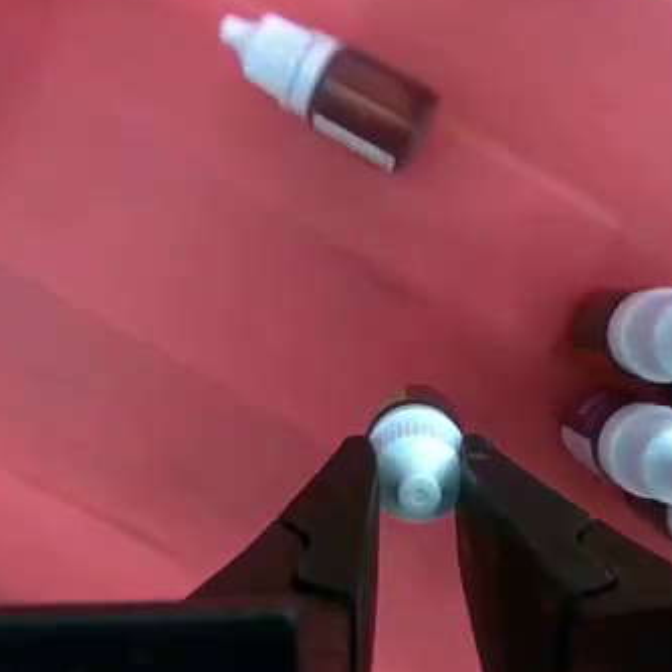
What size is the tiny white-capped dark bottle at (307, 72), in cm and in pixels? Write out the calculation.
Actual size: about 4.8 cm
Edge pixels: (223, 24), (421, 137)
Size in pixels = sqrt((421 - 223)^2 + (137 - 24)^2) = 228 px
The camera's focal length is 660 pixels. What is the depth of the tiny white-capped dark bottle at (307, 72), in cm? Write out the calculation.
Depth = focal length * actual size / size in pixels = 660 * 4.8 / 228 = 13.9 cm
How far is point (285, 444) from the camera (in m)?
0.158
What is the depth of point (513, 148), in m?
0.152
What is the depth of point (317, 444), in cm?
15.8
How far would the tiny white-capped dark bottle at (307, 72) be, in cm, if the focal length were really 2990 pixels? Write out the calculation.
Depth = focal length * actual size / size in pixels = 2990 * 4.8 / 228 = 62.9 cm
